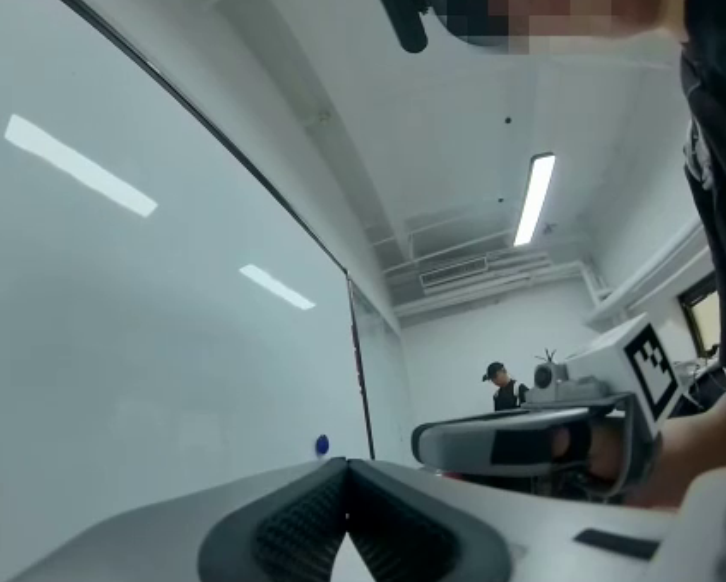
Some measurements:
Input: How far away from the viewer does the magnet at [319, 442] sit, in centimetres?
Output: 34.1 cm.
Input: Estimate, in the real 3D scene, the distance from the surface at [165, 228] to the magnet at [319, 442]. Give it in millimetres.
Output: 343 mm.
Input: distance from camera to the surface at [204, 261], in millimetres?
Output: 251 mm.
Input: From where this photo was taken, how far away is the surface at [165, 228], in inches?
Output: 8.3 in.
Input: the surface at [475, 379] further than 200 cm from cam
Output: Yes.
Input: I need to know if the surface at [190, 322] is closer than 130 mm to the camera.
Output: No.
